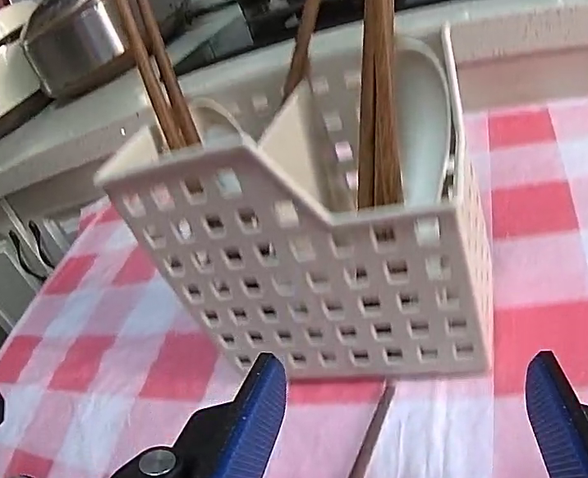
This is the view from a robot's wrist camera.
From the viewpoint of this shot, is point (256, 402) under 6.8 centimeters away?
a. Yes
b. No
b

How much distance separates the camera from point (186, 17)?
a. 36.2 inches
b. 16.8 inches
a

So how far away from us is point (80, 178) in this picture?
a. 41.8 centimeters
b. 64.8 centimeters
b

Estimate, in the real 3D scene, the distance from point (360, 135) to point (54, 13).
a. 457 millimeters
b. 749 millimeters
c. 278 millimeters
b

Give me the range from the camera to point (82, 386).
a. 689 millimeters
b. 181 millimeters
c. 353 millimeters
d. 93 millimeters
c

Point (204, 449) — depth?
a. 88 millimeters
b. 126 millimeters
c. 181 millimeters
a

